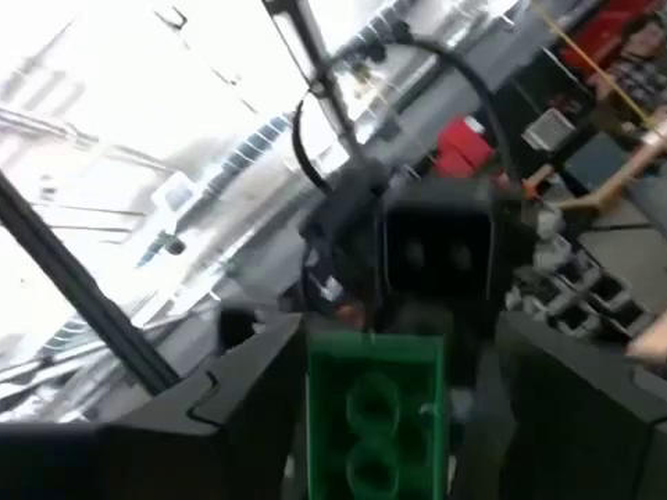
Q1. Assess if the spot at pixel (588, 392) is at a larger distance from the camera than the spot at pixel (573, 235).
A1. no

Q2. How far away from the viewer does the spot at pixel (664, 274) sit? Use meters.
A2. 2.4 m

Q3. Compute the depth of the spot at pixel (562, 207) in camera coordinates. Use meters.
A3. 2.1 m

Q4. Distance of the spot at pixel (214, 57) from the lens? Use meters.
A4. 3.3 m

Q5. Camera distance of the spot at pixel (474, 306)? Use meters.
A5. 0.2 m

